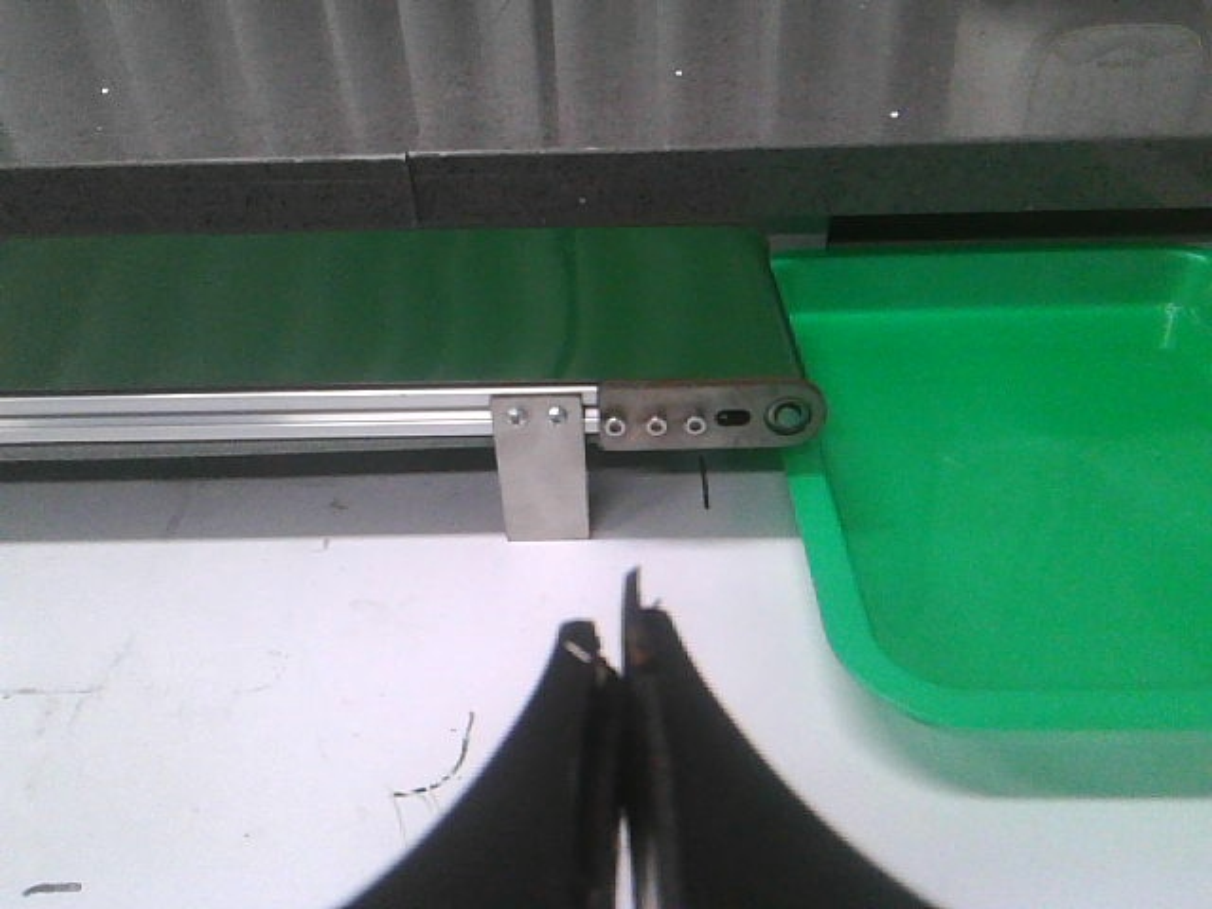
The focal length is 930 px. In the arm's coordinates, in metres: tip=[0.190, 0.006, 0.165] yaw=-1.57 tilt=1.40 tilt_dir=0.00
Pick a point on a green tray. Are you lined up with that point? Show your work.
Green tray: at (1023, 493)
Spot straight below the gripper: below the picture
Offset right in the picture ≈ 0.163 m
Offset up in the picture ≈ 0.235 m
Picture right, in the arm's axes = (cos(yaw), sin(yaw)) = (cos(-1.57), sin(-1.57)) = (0.001, -1.000)
Picture up, in the arm's axes = (-sin(yaw), cos(yaw)) = (1.000, 0.001)
Move = offset right × picture right + offset up × picture up = 0.163 × (0.001, -1.000) + 0.235 × (1.000, 0.001) = (0.235, -0.163) m
Goal = tip + move = (0.190, 0.006) + (0.235, -0.163) = (0.425, -0.157) m
Distance to move = √(0.235² + (-0.163)²) = 0.286 m
Lined up (within 0.02 m)? 0.286 ≥ 0.02, so no
